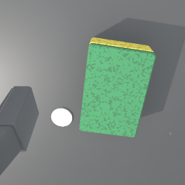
In camera coordinates, the surface at <182, 157> has a depth of 254mm.
Between the sponge at <115, 86> and the coin at <61, 117>, the greater distance from the camera belongs to the coin.
The Euclidean distance from the coin at <61, 117> to the surface at <128, 169> measures 113mm.
